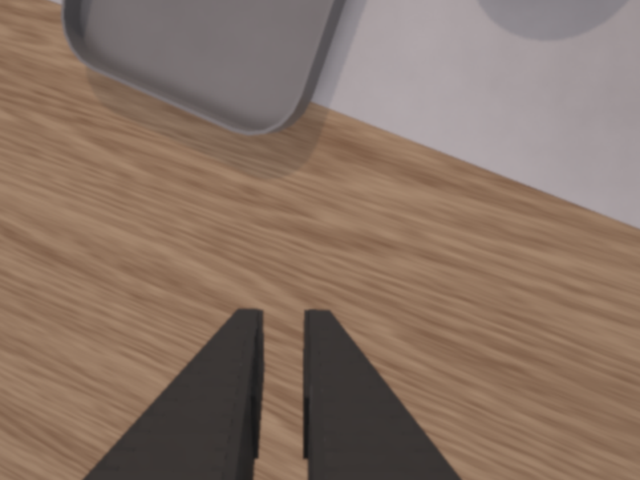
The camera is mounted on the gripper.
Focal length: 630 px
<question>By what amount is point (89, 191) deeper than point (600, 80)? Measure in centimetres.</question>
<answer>12.1 centimeters, approximately.</answer>
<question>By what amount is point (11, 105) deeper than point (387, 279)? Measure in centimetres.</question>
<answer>7.1 centimeters, approximately.</answer>
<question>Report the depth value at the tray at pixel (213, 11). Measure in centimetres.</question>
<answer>37.0 centimeters.</answer>
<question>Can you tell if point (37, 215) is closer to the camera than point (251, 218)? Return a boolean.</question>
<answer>False</answer>
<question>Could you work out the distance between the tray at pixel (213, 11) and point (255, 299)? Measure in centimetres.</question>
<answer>It's about 17.7 centimeters.</answer>
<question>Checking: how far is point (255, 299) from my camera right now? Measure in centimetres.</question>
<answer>Approximately 40.2 centimeters.</answer>
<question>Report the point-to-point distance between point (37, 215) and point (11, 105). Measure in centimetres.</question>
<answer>About 7.9 centimeters, straight-line.</answer>
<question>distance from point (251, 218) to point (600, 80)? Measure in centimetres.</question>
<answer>The distance is about 20.8 centimeters.</answer>
